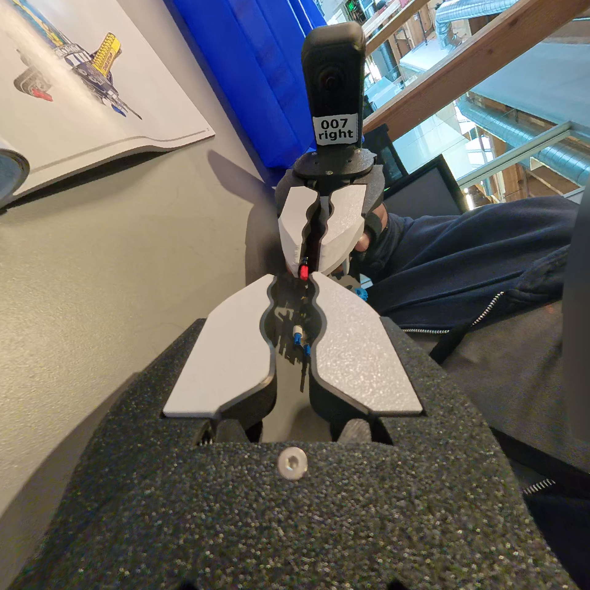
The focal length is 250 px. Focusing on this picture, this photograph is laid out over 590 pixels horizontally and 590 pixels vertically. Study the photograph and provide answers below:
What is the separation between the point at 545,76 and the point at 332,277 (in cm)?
463.5

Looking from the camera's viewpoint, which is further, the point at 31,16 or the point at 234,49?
the point at 234,49

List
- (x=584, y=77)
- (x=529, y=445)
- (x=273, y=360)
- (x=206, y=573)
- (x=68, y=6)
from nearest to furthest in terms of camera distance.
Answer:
(x=206, y=573)
(x=273, y=360)
(x=68, y=6)
(x=529, y=445)
(x=584, y=77)

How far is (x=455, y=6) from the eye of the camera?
3.808 meters

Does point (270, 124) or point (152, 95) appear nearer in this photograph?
point (152, 95)

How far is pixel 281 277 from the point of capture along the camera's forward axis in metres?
0.242

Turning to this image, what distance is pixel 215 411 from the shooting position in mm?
63

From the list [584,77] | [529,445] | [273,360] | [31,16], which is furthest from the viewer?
[584,77]

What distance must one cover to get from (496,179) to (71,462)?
572.9cm

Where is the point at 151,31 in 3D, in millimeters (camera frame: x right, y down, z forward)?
(-126, -232, 218)

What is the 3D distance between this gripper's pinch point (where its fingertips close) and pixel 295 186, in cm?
11.6

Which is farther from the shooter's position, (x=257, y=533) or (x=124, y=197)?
(x=124, y=197)

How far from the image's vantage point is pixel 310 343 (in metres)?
0.218

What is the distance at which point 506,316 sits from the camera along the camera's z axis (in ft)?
0.885

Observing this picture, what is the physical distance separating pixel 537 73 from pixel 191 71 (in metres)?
4.884

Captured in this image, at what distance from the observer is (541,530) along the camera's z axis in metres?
0.199

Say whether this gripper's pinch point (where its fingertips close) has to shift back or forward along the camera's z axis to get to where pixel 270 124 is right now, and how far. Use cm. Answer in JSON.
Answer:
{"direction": "forward", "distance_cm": 13.3}

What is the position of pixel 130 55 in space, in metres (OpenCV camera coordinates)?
(-0.120, -0.175, 0.181)

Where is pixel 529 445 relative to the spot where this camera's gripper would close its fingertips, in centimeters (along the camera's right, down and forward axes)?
(20.7, 14.2, 7.4)

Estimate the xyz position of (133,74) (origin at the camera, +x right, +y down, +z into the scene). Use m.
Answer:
(-0.115, -0.157, 0.176)

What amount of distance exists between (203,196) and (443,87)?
1.790 metres

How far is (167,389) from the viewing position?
69 millimetres

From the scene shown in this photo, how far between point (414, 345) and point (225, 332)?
0.212 ft

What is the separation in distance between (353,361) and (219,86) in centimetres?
35.1

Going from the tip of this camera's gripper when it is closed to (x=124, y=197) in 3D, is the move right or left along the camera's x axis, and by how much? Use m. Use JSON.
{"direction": "left", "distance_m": 0.095}

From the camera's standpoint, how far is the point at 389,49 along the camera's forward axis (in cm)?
483.3

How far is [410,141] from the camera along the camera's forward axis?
4095mm
